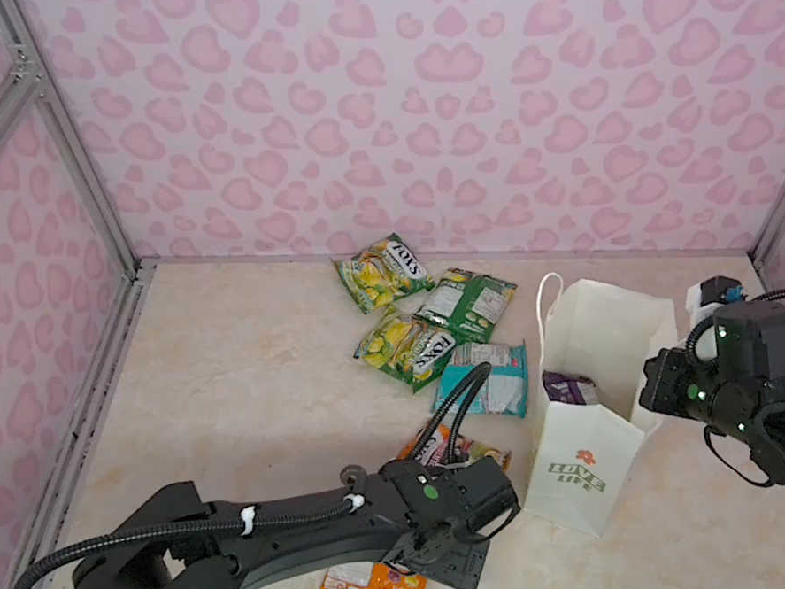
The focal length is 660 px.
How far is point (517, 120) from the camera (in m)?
1.06
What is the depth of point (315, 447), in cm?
98.9
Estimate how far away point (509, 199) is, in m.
1.18
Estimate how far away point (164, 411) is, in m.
1.03
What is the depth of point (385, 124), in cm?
106.1
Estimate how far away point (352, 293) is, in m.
1.16
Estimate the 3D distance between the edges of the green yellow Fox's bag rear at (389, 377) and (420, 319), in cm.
10.7
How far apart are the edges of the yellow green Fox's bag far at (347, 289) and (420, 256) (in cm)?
14.2
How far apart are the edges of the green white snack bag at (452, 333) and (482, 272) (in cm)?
12.6
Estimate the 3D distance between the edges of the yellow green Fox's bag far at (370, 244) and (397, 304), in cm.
12.8
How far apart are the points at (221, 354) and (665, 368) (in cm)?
71.1
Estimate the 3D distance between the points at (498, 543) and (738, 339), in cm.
47.1
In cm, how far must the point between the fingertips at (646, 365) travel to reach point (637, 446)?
10.4
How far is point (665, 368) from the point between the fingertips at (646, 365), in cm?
10.9
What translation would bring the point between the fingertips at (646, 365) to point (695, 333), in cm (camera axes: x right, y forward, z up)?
0.0, -13.2, 4.1
